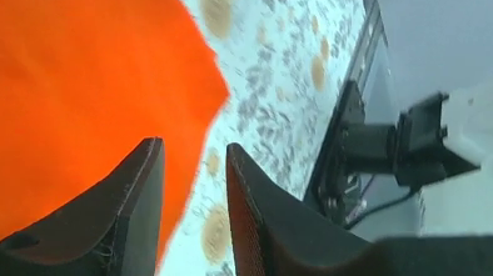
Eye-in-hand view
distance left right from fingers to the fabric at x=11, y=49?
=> left by 73 mm
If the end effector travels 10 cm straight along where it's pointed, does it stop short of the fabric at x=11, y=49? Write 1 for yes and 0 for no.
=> 0
